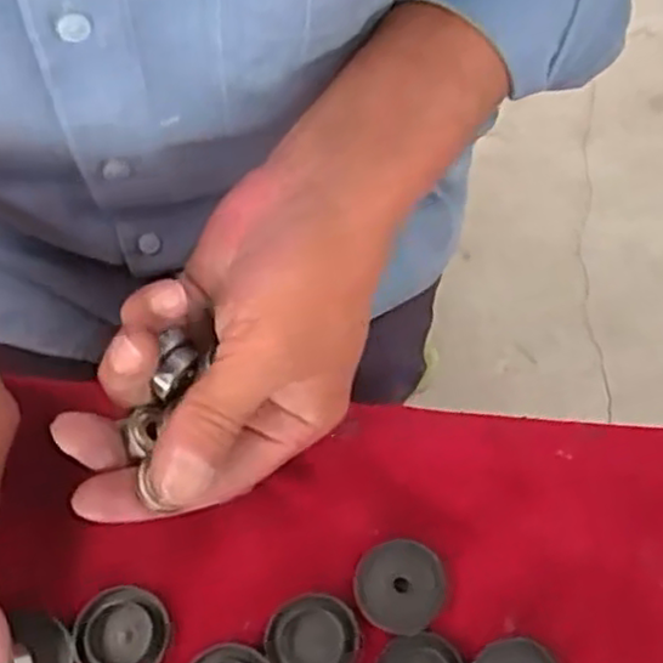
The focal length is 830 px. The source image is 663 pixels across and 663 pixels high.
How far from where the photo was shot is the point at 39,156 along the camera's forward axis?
36.6 cm

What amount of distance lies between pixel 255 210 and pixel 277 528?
11.9cm

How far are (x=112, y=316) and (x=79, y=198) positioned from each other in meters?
0.10

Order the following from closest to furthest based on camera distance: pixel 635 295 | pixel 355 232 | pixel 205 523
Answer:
pixel 355 232
pixel 205 523
pixel 635 295

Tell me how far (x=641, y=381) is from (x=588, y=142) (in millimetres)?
372

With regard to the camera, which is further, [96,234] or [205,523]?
[96,234]

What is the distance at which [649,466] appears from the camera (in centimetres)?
31.9

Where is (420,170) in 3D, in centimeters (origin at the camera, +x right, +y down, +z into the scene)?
(3.4, -6.0, 31.0)

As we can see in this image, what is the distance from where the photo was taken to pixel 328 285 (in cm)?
28.5

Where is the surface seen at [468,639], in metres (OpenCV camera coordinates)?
(0.051, 0.114, 0.302)

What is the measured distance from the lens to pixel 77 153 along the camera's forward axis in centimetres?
35.8

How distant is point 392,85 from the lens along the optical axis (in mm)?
313

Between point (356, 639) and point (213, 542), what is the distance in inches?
2.55

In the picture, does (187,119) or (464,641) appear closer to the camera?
(464,641)

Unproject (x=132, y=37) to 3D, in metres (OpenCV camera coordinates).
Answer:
(-0.070, -0.105, 0.306)

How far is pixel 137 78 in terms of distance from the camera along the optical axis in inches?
12.66

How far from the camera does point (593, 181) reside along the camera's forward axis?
1173 millimetres

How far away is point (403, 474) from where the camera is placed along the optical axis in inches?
12.62

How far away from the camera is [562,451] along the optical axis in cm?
32.5

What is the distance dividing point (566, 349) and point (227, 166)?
2.590ft

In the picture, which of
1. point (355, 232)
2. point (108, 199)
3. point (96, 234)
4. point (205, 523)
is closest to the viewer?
point (355, 232)

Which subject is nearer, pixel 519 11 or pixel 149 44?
pixel 149 44

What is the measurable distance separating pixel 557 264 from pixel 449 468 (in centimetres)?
87.6
